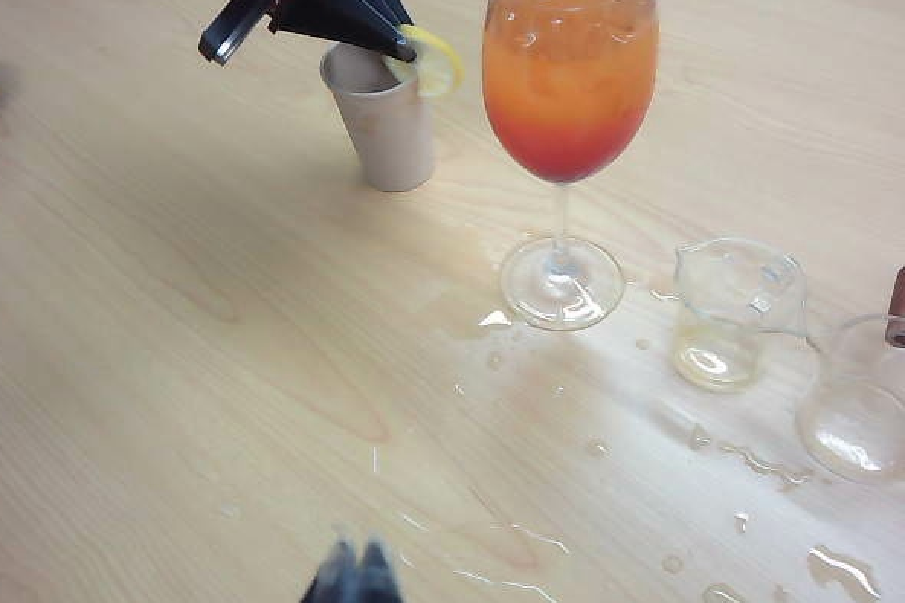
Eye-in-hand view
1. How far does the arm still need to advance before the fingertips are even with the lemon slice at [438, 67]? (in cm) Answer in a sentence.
Looking down the gripper's axis, the fingertips are behind the lemon slice at [438, 67] by 37.1 cm.
